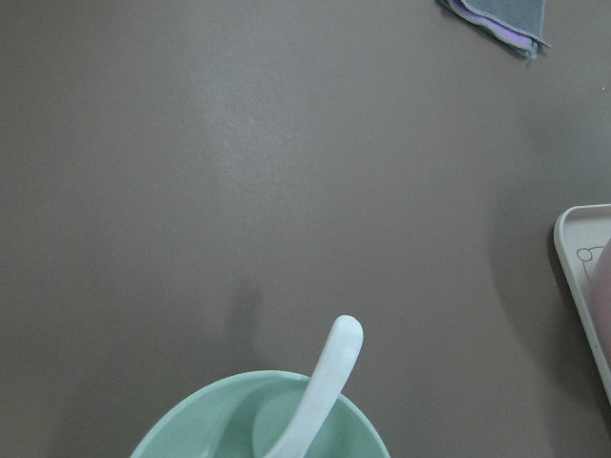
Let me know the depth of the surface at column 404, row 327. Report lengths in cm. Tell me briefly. Approximately 30.8 centimetres.
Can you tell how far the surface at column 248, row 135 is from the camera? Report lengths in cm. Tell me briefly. I'd estimate 31.7 centimetres.
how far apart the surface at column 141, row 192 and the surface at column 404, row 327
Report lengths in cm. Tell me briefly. Just about 19.6 centimetres.
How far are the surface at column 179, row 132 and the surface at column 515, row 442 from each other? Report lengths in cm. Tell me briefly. About 31.5 centimetres apart.
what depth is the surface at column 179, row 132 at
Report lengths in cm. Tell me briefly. The camera is 29.9 centimetres from the surface at column 179, row 132.
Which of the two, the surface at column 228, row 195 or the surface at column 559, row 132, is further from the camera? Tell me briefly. That's the surface at column 559, row 132.
